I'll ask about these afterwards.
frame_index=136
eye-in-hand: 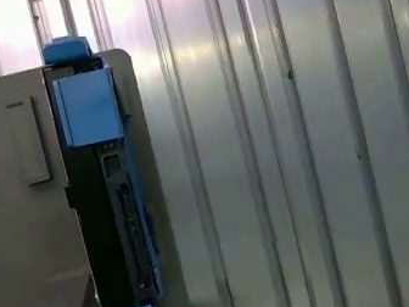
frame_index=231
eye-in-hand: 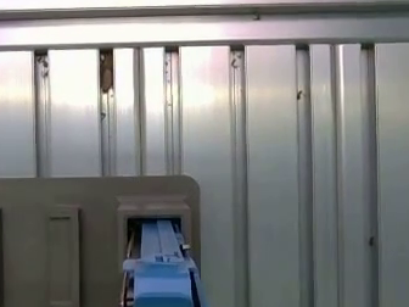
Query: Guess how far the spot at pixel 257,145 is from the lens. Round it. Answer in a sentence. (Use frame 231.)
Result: The spot at pixel 257,145 has a depth from the camera of 30 cm.
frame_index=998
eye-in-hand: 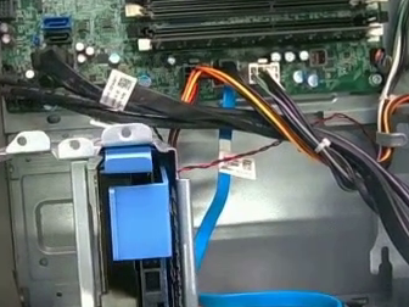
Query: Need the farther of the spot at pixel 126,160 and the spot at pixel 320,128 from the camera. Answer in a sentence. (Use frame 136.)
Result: When the spot at pixel 126,160 and the spot at pixel 320,128 are compared by camera distance, the farther is the spot at pixel 320,128.
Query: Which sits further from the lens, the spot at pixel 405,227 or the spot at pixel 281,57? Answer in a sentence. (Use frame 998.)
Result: Comparing how far the spot at pixel 281,57 and the spot at pixel 405,227 are from the camera, the farther is the spot at pixel 281,57.
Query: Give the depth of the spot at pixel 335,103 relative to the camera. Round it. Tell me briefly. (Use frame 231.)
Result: The spot at pixel 335,103 sits 31 cm from the camera.
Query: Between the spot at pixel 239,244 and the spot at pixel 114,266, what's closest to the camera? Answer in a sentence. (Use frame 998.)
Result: Of the spot at pixel 239,244 and the spot at pixel 114,266, nearest the camera position is the spot at pixel 114,266.
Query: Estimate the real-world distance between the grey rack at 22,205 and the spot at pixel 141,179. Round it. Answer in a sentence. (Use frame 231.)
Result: Measured in 3D, the distance from the grey rack at 22,205 to the spot at pixel 141,179 is 7 cm.
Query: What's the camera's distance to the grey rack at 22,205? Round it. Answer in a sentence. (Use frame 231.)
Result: The grey rack at 22,205 is at a depth of 27 cm.
